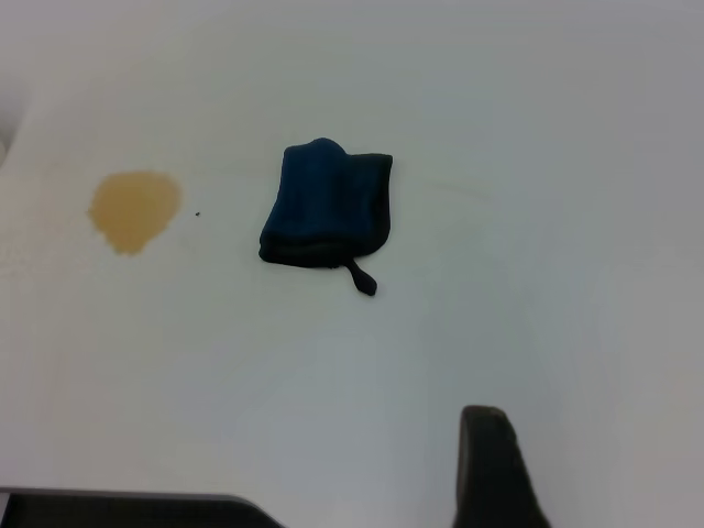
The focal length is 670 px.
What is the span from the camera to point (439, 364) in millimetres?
495

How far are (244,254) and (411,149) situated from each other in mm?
182

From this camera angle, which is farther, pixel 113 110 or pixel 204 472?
pixel 113 110

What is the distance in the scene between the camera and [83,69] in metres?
0.71

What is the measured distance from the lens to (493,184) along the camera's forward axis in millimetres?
582

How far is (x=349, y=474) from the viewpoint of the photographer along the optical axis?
0.46 metres

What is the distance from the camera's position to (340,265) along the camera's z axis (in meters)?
0.55

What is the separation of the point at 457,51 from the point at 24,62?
46.1 centimetres

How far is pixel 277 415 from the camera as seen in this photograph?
1.594 ft

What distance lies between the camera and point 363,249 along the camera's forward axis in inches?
21.71

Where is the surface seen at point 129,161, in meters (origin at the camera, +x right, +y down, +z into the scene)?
(-0.205, -0.103, 0.637)

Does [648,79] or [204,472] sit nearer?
[204,472]

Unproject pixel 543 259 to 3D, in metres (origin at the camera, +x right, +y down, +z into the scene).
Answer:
(0.158, -0.009, 0.536)

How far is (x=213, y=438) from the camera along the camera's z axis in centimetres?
48.1

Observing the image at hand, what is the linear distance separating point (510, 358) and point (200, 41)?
477mm

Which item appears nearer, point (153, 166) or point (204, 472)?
point (204, 472)

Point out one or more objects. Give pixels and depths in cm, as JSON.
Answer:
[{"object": "stain", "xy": [134, 210], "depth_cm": 60.4}, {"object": "rag", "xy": [327, 207], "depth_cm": 56.6}]

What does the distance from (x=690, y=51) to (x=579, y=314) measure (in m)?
0.32
